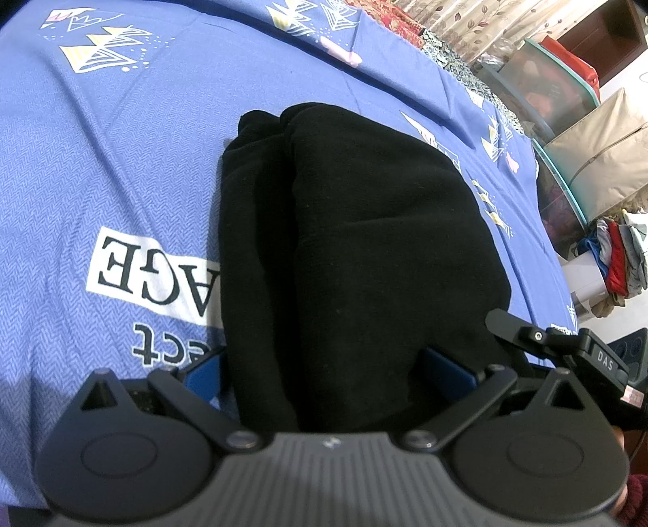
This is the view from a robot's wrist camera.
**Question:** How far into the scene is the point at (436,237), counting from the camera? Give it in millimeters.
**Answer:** 154

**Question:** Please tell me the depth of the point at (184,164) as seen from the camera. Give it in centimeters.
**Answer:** 16.1

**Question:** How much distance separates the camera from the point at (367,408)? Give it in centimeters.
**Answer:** 11.1

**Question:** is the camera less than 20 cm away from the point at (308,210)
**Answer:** yep

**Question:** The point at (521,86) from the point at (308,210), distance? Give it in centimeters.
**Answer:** 134.7

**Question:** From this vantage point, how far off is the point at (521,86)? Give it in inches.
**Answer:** 34.4

